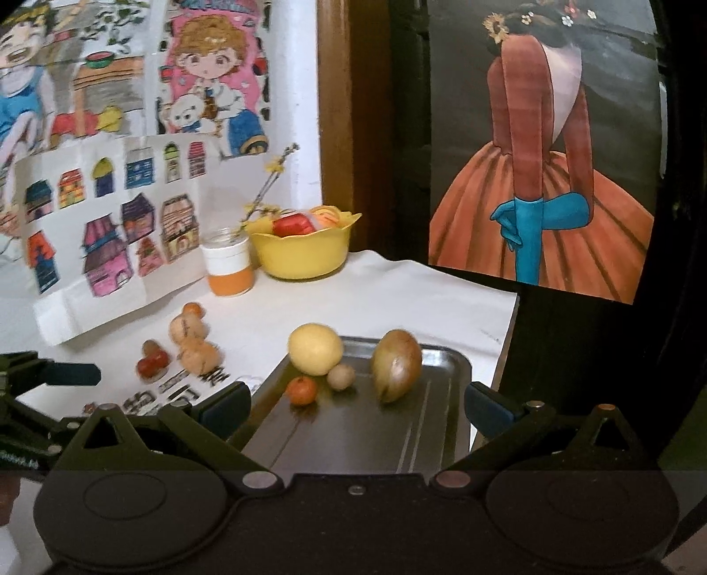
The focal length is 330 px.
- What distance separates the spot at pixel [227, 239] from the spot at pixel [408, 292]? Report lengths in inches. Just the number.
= 12.3
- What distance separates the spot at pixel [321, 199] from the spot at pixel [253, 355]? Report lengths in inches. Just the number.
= 17.2
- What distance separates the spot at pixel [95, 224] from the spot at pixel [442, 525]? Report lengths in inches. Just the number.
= 19.6
